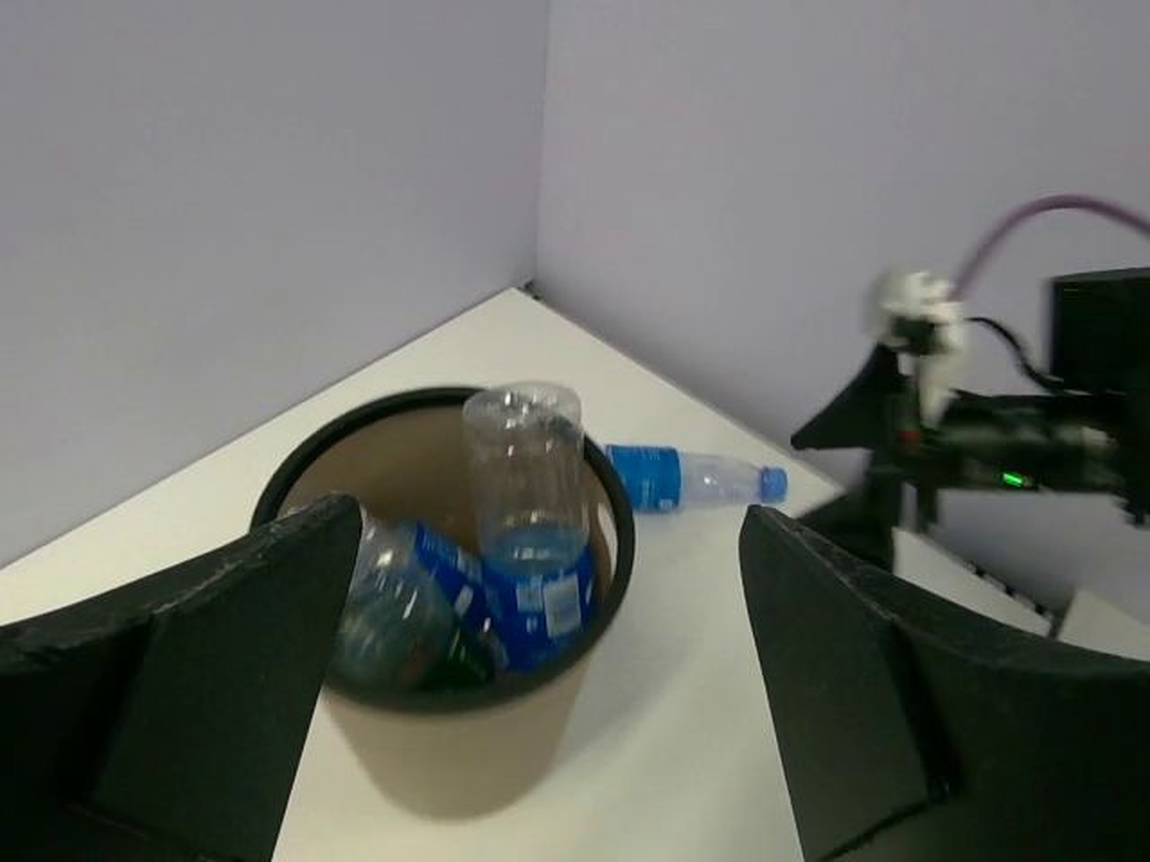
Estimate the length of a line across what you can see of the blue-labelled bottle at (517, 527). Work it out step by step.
True size ≈ 6.2 cm
Endpoints: (479, 532), (588, 518)
Size in the image = √((588 − 479)² + (532 − 518)²) = 110 px
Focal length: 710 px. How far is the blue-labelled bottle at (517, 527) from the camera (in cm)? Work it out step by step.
Distance = focal length × true size / size in the image = 710 × 6.2 / 110 = 40.0 cm
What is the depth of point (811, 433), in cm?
50.7
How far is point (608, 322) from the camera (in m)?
0.918
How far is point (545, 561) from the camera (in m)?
0.390
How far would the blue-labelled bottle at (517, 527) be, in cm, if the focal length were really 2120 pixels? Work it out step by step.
Distance = focal length × true size / size in the image = 2120 × 6.2 / 110 = 119.5 cm
